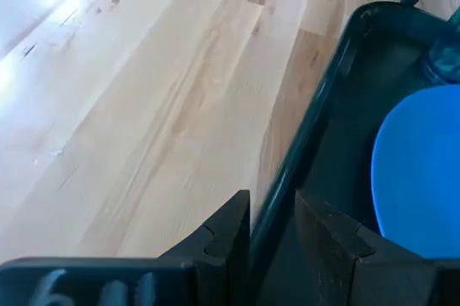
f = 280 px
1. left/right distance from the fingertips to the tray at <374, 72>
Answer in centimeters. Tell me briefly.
11.3 centimetres to the right, approximately.
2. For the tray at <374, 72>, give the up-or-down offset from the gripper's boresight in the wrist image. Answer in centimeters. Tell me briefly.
Around 4.0 centimetres up, I think.
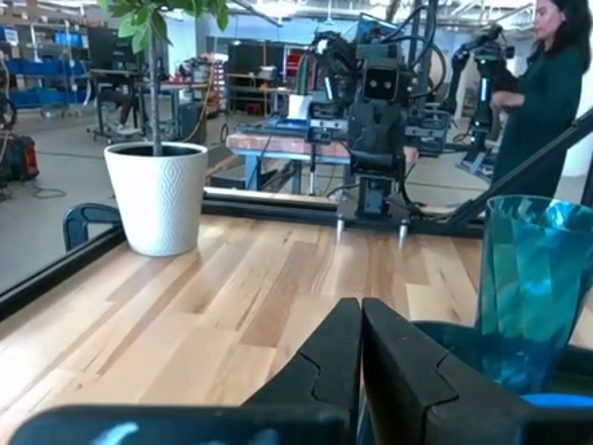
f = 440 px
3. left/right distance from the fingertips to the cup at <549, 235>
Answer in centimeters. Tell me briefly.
14.2 centimetres to the right, approximately.
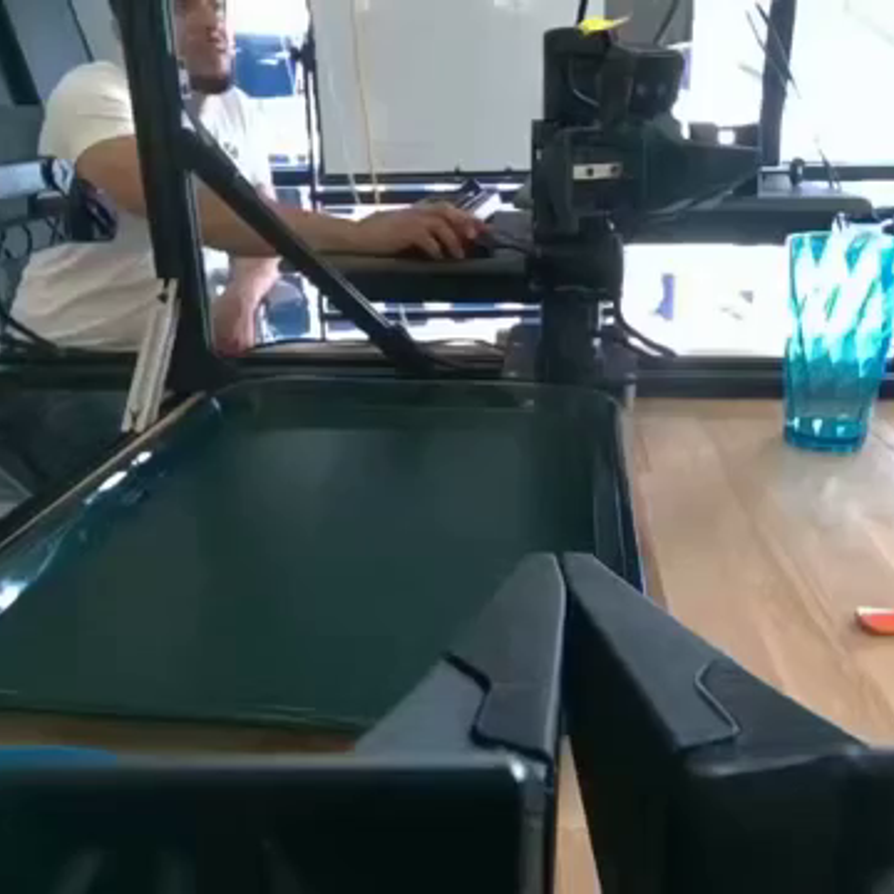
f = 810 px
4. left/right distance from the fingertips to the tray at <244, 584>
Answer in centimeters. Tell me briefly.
14.8 centimetres to the left, approximately.
